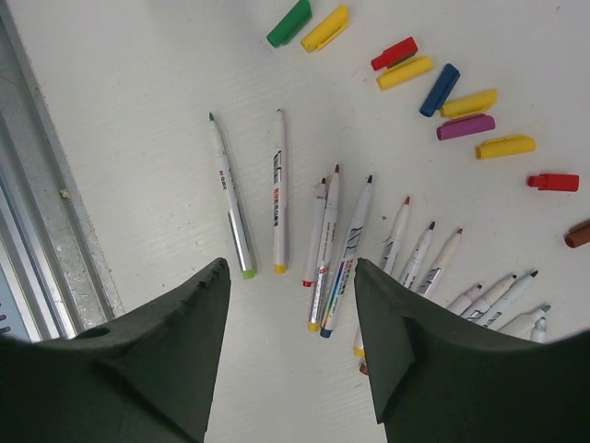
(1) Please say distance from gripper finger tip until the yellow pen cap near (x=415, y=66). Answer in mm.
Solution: 206mm
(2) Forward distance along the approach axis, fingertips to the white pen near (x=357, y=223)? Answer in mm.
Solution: 99mm
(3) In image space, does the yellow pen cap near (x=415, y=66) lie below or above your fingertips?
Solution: above
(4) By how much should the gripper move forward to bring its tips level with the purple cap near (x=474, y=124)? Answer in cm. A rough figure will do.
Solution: 15cm
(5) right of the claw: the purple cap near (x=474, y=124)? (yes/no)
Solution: yes
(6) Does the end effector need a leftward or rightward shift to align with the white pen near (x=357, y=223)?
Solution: right
